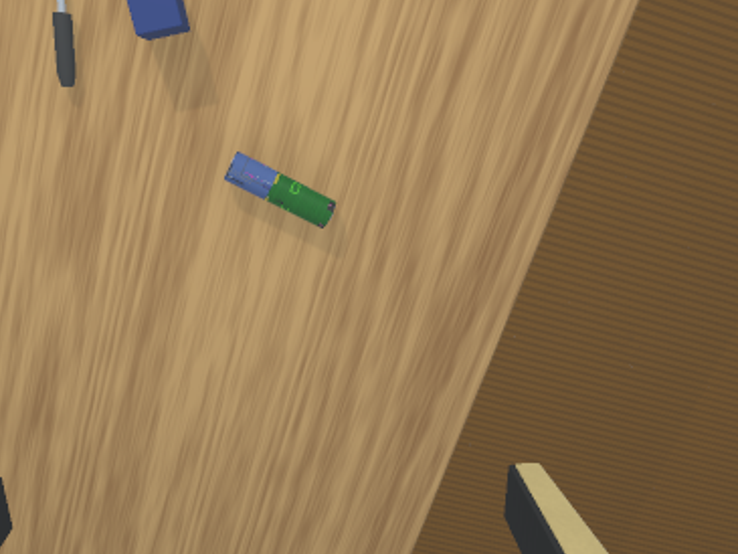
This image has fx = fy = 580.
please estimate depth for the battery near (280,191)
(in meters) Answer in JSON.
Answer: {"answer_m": 0.33}
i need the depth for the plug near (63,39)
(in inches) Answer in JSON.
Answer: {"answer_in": 12}
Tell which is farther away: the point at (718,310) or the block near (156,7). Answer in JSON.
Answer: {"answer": "point at (718,310)"}
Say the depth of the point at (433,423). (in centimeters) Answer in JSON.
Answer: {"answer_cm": 41}
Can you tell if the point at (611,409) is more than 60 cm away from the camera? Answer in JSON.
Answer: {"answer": true}
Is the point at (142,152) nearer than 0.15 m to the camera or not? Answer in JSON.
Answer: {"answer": false}
